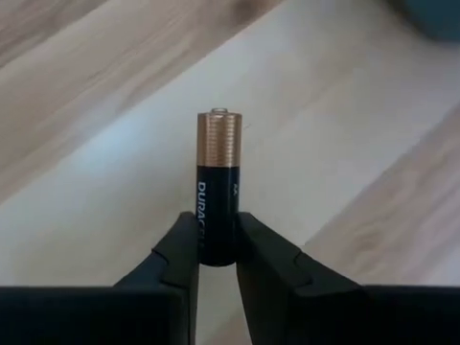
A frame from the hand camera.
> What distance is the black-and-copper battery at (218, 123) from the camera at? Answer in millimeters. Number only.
93
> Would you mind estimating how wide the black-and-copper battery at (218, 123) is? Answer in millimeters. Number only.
13
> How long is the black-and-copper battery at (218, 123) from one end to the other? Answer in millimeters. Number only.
48
